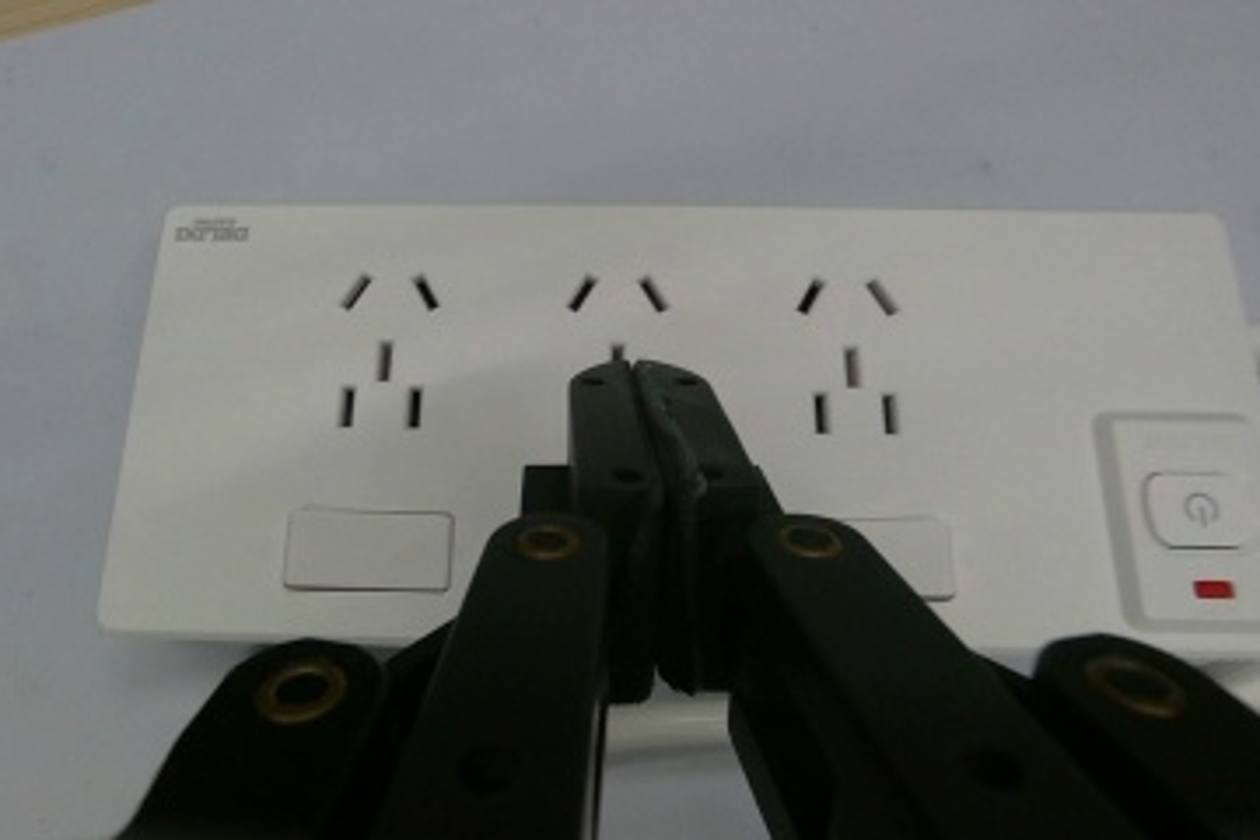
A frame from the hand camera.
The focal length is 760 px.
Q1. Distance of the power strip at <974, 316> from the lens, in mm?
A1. It's 144mm away.

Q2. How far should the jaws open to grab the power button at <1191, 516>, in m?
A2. 0.017m, roughly.

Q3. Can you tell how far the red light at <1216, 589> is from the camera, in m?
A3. Looks like 0.129m.

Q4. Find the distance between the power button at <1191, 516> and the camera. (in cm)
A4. Depth: 13.1cm.

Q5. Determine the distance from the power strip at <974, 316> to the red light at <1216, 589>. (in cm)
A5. Looks like 6.1cm.

